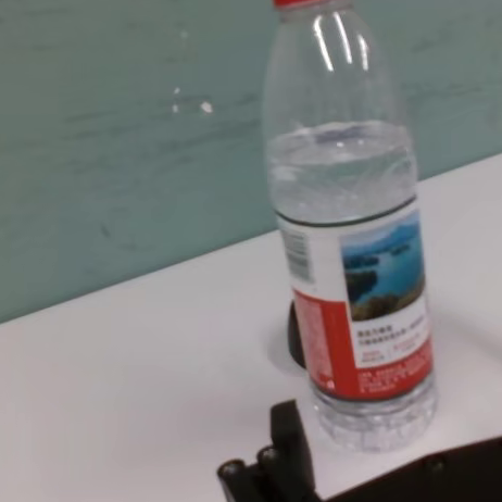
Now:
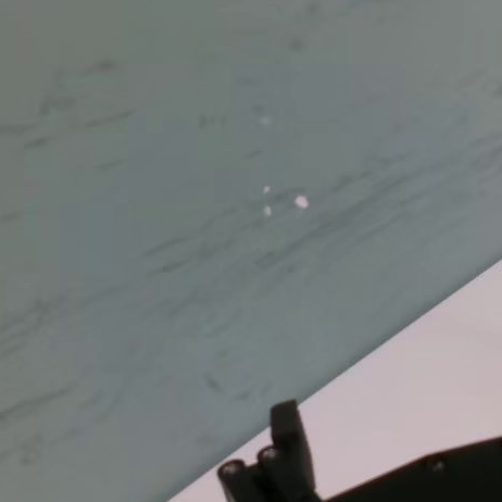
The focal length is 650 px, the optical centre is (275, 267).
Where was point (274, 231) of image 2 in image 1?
[178, 126]
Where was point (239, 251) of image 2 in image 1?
[145, 135]
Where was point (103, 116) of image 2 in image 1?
[45, 9]
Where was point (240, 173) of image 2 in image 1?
[155, 74]
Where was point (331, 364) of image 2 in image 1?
[213, 241]
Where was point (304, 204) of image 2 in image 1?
[208, 110]
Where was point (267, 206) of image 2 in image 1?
[175, 105]
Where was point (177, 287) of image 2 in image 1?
[88, 151]
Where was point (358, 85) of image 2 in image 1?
[273, 21]
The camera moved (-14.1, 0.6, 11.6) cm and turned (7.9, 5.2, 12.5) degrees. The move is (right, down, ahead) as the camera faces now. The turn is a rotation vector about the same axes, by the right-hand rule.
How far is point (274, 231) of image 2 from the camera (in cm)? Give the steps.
Same point in image 1: (178, 126)
Lens distortion: small
Without the rotation = (178, 126) rotated by (-7.9, -5.2, -12.5) degrees = (101, 246)
Shift in x = 101 − 274 = -173 px
Pixels from centre = 101 − 275 = -174 px
Depth = (focal length × move right − pixels from centre × move ahead) ÷ shift = (650 × (-14.1) − (-174) × 11.6) ÷ (-173) = (-9165 − (-2018.4)) ÷ (-173) = -7146.6 ÷ (-173) = 41.3 cm
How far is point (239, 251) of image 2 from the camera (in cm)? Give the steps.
Same point in image 1: (145, 135)
Lens distortion: small
Without the rotation = (145, 135) rotated by (-7.9, -5.2, -12.5) degrees = (69, 261)
Shift in x = 69 − 239 = -170 px
Pixels from centre = 69 − 275 = -206 px
Depth = (focal length × move right − pixels from centre × move ahead) ÷ shift = (650 × (-14.1) − (-206) × 11.6) ÷ (-170) = (-9165 − (-2389.6)) ÷ (-170) = -6775.4 ÷ (-170) = 39.9 cm
